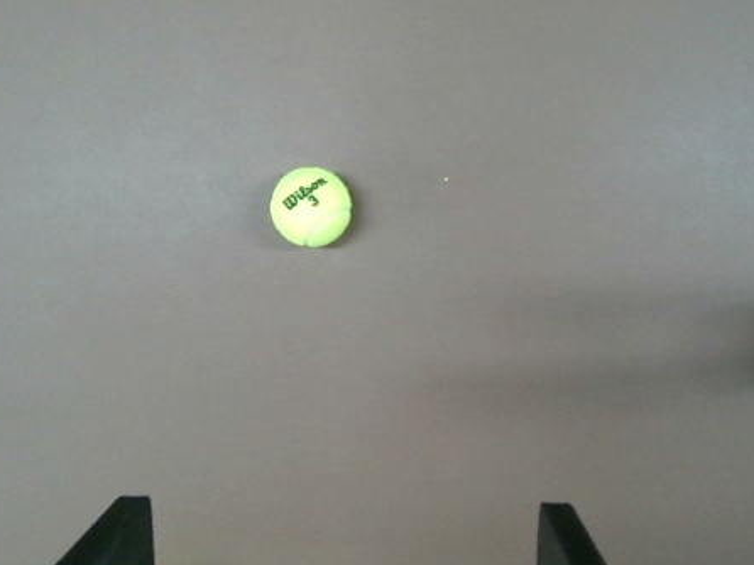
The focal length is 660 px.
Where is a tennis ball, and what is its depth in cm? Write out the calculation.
Location: (311, 200)
Opposite edges: (271, 207), (350, 207)
Size in pixels = 350 - 271 = 79 px
Physical size ≈ 6.6 cm
Distance = focal length · physical size / size in pixels = 660 · 6.6 / 79 = 55.1 cm
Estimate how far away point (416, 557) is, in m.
0.634
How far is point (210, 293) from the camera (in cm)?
61.0
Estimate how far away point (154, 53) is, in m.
0.588
